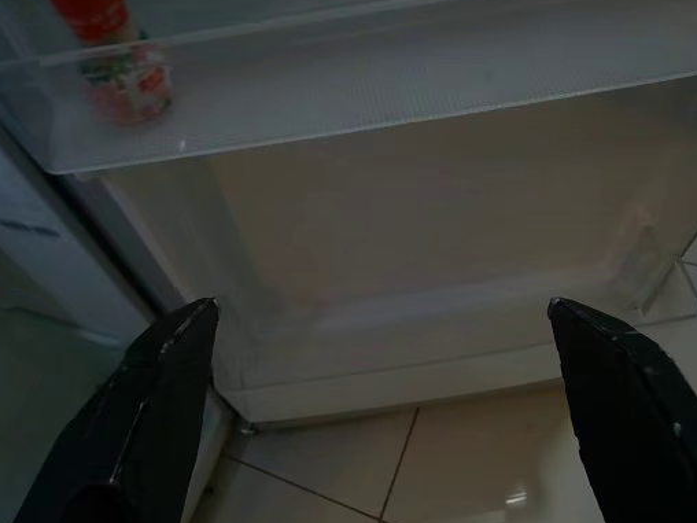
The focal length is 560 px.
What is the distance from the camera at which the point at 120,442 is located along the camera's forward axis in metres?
0.070

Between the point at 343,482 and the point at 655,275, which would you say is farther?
the point at 343,482

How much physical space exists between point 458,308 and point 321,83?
35.0 cm

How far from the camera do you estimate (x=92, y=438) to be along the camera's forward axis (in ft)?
0.231

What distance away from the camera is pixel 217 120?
0.276 meters

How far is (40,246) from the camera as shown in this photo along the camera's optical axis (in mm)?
490

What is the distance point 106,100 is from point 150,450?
0.234 metres

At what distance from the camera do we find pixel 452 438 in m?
0.862

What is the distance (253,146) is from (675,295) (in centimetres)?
44.4

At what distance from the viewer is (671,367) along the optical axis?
0.262 feet

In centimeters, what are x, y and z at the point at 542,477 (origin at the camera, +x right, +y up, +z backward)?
(28.7, -31.9, -82.0)

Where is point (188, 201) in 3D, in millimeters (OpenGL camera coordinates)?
(-116, 44, -409)

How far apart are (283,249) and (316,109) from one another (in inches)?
9.22

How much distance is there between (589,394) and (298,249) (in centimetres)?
41.2

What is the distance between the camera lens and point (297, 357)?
570 mm

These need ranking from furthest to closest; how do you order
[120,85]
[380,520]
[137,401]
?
[380,520]
[120,85]
[137,401]

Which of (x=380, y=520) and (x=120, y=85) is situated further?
(x=380, y=520)

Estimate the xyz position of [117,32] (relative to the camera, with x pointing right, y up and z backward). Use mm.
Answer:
(-105, 104, -253)

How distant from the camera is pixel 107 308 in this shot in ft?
1.864

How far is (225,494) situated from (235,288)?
0.463m

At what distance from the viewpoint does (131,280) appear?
1.658 feet

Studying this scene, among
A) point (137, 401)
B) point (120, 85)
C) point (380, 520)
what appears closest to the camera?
point (137, 401)

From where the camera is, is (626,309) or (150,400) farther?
(626,309)
